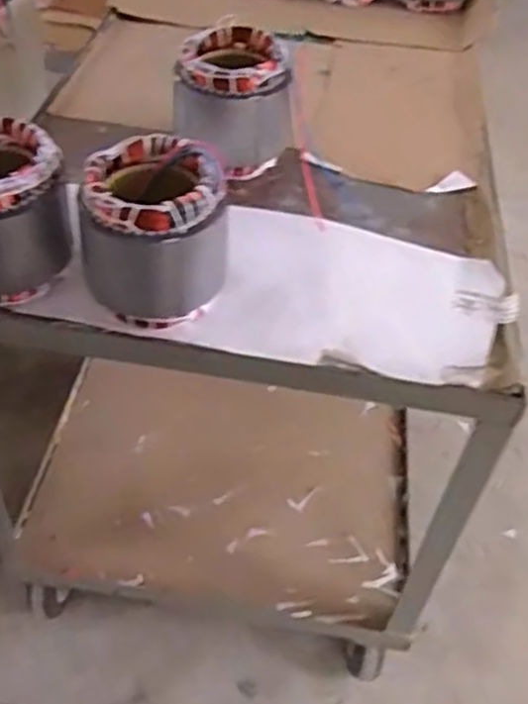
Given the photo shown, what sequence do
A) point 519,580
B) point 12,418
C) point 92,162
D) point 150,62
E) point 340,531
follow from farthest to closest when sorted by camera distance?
1. point 12,418
2. point 519,580
3. point 340,531
4. point 150,62
5. point 92,162

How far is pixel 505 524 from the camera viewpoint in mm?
1676

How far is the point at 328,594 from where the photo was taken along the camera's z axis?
1.314 metres

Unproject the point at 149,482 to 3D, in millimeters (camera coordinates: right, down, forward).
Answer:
(-227, 249, 1478)

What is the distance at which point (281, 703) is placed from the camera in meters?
1.391

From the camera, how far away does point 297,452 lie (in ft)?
4.998

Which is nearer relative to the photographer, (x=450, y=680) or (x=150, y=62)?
(x=150, y=62)

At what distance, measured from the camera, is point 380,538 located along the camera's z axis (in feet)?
4.613

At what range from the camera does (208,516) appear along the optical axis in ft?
4.563

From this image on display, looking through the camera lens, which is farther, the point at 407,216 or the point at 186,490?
the point at 186,490

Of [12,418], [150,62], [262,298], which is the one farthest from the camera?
[12,418]

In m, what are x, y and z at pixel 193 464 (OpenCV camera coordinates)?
(-0.142, 0.218, 1.508)

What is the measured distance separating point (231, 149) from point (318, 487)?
0.734m

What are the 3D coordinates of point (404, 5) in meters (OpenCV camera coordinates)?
(0.297, -0.734, 1.501)

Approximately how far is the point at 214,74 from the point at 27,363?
3.640 ft

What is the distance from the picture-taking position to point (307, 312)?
86.2 centimetres

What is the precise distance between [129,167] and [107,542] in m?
0.793

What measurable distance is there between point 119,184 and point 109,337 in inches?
6.63

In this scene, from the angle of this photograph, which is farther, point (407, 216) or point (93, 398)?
point (93, 398)

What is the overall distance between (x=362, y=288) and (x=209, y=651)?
33.29 inches

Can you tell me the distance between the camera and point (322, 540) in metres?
1.388

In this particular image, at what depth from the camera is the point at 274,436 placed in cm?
155.3

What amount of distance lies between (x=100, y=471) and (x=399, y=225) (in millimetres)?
819
